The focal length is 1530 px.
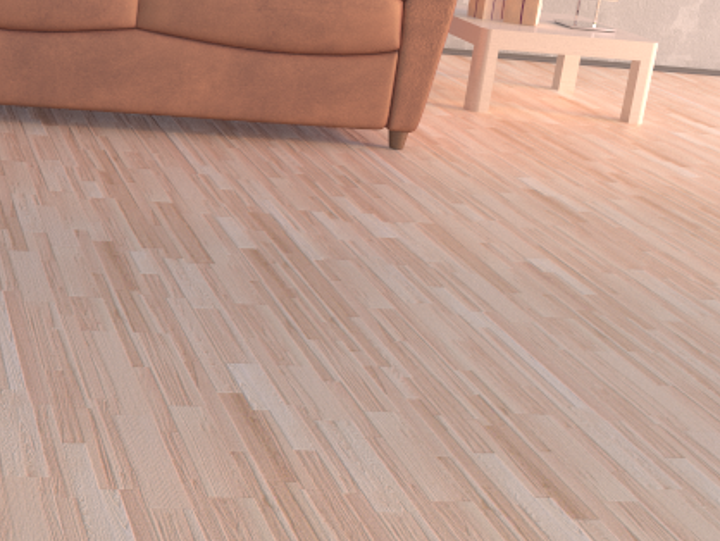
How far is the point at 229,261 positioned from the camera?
266 centimetres

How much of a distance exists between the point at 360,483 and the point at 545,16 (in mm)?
3311

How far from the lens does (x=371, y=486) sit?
6.00ft

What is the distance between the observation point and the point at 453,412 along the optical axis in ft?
6.92

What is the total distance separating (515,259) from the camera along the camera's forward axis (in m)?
2.95

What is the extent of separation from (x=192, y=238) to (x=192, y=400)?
2.63ft

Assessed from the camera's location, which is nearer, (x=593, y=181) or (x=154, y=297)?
(x=154, y=297)

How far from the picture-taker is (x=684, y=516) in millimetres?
1891

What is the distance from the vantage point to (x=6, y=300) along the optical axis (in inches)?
90.0

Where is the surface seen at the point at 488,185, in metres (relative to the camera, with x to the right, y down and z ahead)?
(0.29, -0.19, 3.55)

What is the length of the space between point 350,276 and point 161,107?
107 cm

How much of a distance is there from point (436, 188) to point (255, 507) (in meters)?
1.80

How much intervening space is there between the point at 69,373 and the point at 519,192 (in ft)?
5.55

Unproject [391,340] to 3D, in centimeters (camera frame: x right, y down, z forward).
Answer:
(5, 11, 237)

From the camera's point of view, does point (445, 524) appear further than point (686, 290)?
No

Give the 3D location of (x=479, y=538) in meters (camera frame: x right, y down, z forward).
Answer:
(0.13, 0.30, 1.74)

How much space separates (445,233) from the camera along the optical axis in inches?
121

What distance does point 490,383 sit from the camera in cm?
225

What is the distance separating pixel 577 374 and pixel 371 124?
1.52 metres

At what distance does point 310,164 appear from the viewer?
3.51 m

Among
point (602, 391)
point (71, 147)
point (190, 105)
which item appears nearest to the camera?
point (602, 391)

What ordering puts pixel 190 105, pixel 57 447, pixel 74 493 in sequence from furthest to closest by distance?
pixel 190 105 > pixel 57 447 > pixel 74 493
